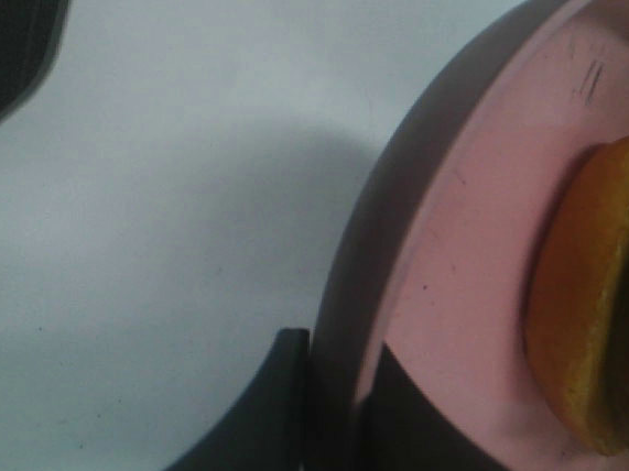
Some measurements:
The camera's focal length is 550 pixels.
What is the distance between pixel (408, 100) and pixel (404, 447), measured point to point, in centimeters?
28.4 centimeters
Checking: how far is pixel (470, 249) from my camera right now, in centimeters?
14.8 centimeters
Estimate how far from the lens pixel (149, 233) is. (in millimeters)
248 millimeters
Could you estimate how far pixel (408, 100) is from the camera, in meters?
0.331 meters
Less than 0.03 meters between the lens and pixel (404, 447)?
No
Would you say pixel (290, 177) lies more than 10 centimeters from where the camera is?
Yes
